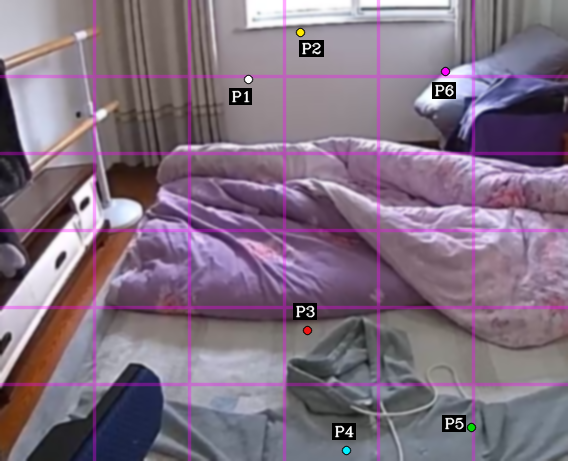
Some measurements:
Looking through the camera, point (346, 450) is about 0.9 metres away.
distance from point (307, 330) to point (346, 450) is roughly 0.4 metres
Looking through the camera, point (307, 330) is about 1.2 metres away.
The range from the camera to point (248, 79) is 3.4 metres.
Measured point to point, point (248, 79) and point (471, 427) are 3.0 metres apart.
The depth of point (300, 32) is 3.3 metres.
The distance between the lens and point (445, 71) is 3.3 metres.
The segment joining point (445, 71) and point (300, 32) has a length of 1.0 metres.
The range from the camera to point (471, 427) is 0.9 metres.
